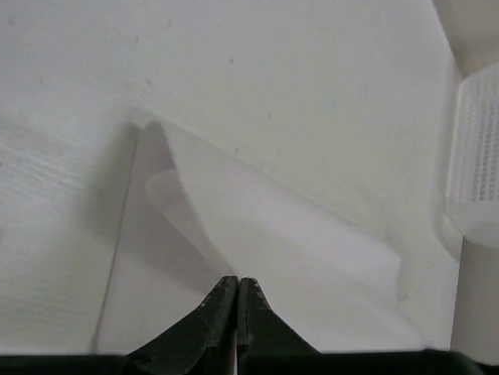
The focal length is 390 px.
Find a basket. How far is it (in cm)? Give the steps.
Pixel: (489, 178)
Edge pixels: (483, 244), (497, 62)
Span in the image = sqrt((497 - 483)**2 + (244 - 62)**2) = 183 px
Real span ~ 33.1 cm
Distance from the camera = focal length * real span / span in the image = 390 * 33.1 / 183 = 70.5 cm
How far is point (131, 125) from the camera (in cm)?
22.5
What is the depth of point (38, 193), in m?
0.189
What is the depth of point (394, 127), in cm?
51.2
